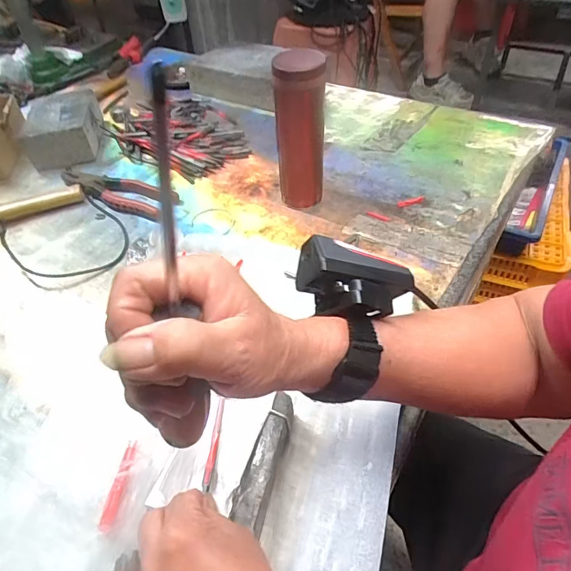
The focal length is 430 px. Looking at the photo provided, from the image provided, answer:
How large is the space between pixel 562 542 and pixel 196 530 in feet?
0.60

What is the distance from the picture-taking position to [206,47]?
1.85m

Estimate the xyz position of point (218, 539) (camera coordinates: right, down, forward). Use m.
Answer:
(-0.037, 0.141, 0.237)

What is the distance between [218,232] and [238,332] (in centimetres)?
39.7

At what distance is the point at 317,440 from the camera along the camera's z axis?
365 mm

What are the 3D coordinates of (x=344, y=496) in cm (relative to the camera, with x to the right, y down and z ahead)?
(4.6, 16.4, 32.9)

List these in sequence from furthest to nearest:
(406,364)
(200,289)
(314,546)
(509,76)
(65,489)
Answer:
(509,76), (65,489), (314,546), (406,364), (200,289)

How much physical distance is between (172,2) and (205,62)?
1.936ft

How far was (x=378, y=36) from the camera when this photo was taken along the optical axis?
6.867 ft

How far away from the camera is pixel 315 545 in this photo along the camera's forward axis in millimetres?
307

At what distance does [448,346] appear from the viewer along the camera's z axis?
262 mm

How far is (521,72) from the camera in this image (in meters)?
2.21

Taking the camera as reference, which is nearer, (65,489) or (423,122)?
(65,489)

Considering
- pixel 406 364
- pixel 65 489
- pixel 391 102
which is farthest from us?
pixel 391 102

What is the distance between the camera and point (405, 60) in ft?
7.77

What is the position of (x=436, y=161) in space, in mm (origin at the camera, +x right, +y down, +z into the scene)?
(234, -192, 659)

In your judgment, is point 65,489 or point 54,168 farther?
point 54,168

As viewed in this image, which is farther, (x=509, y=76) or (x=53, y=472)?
(x=509, y=76)

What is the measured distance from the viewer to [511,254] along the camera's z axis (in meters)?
0.91

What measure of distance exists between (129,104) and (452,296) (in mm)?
717

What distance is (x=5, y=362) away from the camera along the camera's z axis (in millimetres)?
452

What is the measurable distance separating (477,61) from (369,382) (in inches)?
97.75

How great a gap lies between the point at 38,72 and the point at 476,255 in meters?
1.02
